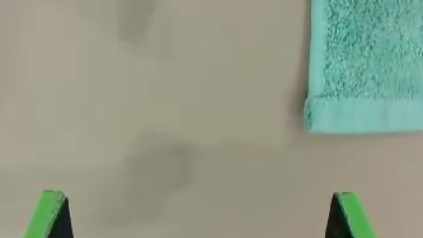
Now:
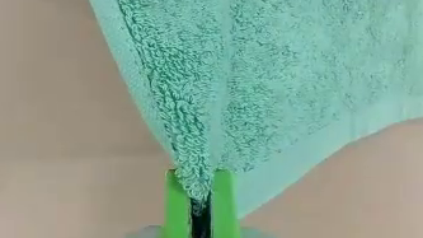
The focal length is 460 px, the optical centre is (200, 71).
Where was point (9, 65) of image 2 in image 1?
[42, 80]
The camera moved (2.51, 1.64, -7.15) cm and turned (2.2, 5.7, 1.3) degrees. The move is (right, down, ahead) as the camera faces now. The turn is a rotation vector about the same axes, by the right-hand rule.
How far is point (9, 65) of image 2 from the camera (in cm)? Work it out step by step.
In image 1: (42, 80)
Lens distortion: too large to triangulate
Depth by eye ≈ 25.7 cm
